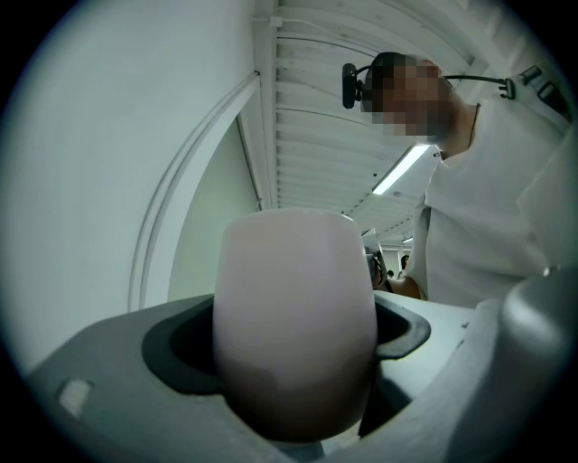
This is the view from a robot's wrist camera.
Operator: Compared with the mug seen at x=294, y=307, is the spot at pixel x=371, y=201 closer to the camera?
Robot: no
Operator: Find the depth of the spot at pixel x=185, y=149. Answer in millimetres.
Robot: about 368 mm
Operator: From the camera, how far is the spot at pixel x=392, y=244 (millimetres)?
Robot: about 4737 mm
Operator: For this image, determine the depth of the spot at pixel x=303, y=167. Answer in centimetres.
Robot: about 211.6 cm
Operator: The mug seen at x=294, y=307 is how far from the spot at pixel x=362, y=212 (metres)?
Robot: about 3.352 m
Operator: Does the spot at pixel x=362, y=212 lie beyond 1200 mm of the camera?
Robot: yes
